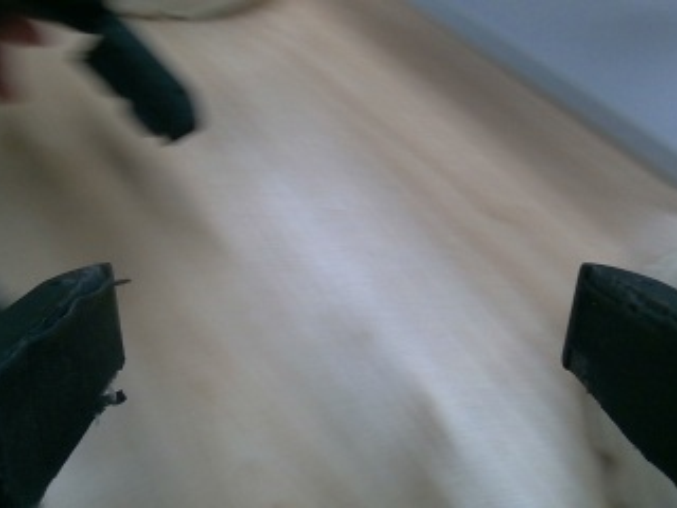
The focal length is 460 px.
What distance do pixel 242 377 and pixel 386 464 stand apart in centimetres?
5.6

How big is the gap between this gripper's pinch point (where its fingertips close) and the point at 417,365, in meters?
0.066

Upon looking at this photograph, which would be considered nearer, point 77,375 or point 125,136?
point 77,375

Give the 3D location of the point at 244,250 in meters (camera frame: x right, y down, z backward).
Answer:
(-0.038, -0.001, -0.183)

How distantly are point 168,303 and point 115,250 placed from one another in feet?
0.115

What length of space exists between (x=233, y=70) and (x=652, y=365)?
214 mm

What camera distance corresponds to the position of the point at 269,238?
18.5cm

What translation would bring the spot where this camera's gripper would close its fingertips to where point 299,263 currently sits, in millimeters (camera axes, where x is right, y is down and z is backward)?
(-16, -3, -68)

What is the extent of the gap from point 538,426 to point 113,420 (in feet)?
0.471

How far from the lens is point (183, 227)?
0.188 meters

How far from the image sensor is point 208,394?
15.9 centimetres

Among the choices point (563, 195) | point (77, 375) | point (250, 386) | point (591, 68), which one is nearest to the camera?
point (77, 375)

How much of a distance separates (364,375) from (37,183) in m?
0.169

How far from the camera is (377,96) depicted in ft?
0.713

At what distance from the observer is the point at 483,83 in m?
0.220

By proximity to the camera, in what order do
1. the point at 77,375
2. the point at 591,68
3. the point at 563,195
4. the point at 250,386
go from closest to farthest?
the point at 77,375 < the point at 250,386 < the point at 563,195 < the point at 591,68

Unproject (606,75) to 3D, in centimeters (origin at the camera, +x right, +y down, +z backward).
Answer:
(11.8, -7.9, -21.2)

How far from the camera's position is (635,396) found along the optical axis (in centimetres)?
7.3

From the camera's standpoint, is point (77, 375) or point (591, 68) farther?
point (591, 68)

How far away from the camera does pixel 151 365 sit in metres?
0.163

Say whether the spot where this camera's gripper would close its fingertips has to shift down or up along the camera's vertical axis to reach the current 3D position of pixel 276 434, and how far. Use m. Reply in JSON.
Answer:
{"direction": "down", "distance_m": 0.054}

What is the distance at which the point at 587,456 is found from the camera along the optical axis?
5.93 inches

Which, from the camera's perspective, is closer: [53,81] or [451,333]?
[451,333]

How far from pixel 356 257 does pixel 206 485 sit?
0.096 metres

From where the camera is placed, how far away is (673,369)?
0.066 meters

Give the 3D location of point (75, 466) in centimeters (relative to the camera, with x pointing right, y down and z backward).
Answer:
(-8.9, 7.2, -14.8)

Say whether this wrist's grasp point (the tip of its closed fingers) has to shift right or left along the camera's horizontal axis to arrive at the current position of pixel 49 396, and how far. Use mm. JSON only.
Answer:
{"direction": "left", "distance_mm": 41}
